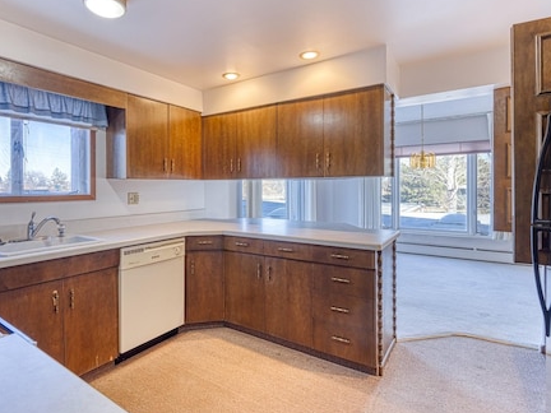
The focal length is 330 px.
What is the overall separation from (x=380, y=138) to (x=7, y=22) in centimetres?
274

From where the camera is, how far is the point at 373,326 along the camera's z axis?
2.39 m

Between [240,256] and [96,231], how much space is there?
4.14ft

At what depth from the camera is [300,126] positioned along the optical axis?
3063 mm

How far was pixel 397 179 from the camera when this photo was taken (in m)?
7.05

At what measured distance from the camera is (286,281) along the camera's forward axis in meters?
2.72

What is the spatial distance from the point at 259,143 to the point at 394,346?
6.95ft

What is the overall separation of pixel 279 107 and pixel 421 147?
170 inches

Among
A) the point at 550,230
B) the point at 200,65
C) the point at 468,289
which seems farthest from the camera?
the point at 468,289

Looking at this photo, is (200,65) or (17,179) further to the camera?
(200,65)

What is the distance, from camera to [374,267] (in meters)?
2.36

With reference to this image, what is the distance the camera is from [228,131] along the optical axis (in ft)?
11.3

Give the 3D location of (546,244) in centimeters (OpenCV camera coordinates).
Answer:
(128, 17, 174)

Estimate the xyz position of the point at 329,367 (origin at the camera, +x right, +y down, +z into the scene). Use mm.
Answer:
(374, 1158, 2520)

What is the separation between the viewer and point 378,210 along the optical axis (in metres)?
6.76

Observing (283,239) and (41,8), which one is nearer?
(41,8)

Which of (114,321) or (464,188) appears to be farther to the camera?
(464,188)

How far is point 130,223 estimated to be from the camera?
3.09m

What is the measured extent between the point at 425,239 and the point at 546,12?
16.4ft

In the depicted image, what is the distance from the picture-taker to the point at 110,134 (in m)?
2.82

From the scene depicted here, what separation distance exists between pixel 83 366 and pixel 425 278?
450cm

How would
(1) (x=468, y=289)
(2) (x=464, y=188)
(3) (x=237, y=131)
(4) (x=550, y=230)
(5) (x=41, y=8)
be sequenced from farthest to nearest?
1. (2) (x=464, y=188)
2. (1) (x=468, y=289)
3. (3) (x=237, y=131)
4. (5) (x=41, y=8)
5. (4) (x=550, y=230)

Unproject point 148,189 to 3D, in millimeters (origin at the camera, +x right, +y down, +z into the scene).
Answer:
(-1294, -178, 3262)
